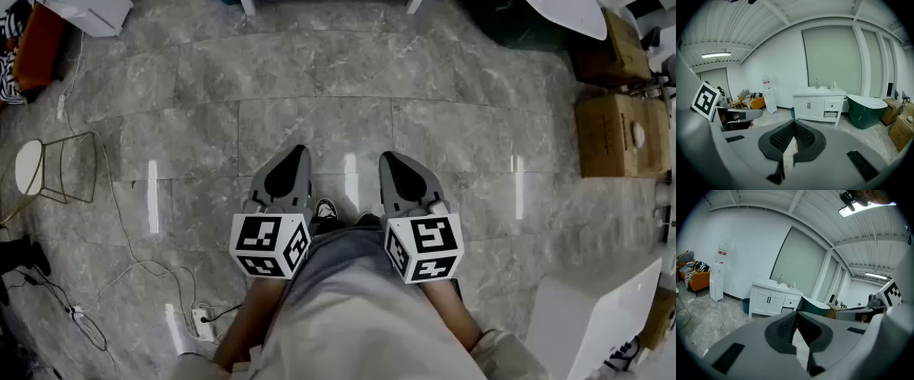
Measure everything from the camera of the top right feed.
Query: How much distance lies between the cabinet @ column 817, row 108 and the spot at pixel column 835, row 72, point to point in m? Leave out the unit.
Result: 1.04
Query: closest to cam between the cabinet @ column 817, row 108 and the spot at pixel column 793, row 68?
Result: cabinet @ column 817, row 108
Query: What's the extra depth of the spot at pixel column 775, row 84 beyond the spot at pixel column 820, row 49 in m? Leave out the unit.
Result: 0.69
Query: How far into the scene is the spot at pixel column 835, row 72, counting from the camera in m? Leave out the unit.
Result: 1.21
Query: Distance of the spot at pixel column 767, row 62 from the lens in m? Leave out the unit.
Result: 1.80
Query: depth from camera for the spot at pixel column 804, row 82
(Unit: m) Leave out the unit.
Result: 1.48
Query: What's the distance from my viewpoint to the spot at pixel column 788, row 83 in m? Leave out the unit.
Result: 1.69
Query: distance from the spot at pixel column 793, row 68 to the spot at pixel column 804, row 82 in m? Leave out the unit.
Result: 0.51
